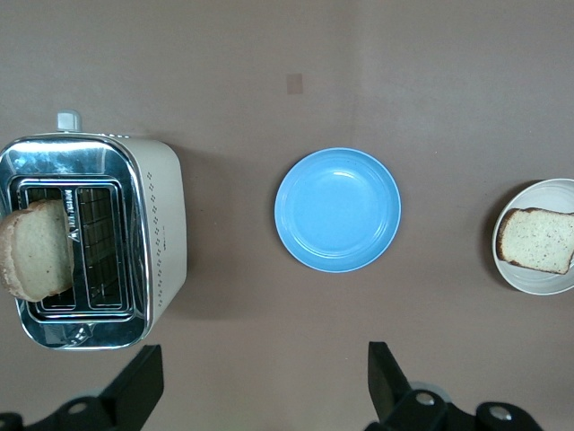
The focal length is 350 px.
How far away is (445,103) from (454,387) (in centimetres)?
50.7

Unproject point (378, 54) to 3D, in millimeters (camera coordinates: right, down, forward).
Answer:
(135, -250, 523)

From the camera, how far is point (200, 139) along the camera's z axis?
53.7cm

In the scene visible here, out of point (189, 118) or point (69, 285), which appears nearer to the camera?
point (69, 285)

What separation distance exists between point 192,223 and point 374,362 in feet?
1.541

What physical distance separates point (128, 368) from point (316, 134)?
18.38 inches

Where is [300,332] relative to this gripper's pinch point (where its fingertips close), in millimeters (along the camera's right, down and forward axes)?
(28, 135, 442)

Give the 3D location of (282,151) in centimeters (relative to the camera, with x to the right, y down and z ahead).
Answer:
(-1.1, -10.7, 54.6)

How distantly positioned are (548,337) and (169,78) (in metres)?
0.784

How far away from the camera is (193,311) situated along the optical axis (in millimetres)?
592

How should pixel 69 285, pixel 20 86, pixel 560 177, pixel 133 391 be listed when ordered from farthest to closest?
pixel 560 177, pixel 20 86, pixel 69 285, pixel 133 391

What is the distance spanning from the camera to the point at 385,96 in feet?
1.755

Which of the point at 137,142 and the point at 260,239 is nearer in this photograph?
the point at 137,142

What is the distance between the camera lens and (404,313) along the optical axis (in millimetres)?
607

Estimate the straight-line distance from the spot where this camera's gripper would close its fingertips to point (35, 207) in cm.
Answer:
33.3

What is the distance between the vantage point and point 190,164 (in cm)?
54.4

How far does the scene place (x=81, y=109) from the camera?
20.54 inches

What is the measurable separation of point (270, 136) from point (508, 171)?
1.289 ft

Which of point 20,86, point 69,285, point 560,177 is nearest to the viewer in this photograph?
point 69,285

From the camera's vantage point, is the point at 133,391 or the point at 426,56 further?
the point at 426,56

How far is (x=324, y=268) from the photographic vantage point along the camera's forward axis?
0.565 meters

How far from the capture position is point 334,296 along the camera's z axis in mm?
596

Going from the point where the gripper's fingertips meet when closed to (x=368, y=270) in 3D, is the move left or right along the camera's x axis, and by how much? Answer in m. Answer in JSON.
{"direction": "right", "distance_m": 0.143}

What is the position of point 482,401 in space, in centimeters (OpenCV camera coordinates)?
(36.2, 34.3, 64.8)

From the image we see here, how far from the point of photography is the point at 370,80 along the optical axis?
0.530 m

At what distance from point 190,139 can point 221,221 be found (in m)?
0.136

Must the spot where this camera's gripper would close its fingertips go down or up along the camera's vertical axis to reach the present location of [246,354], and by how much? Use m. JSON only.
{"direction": "down", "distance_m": 0.175}
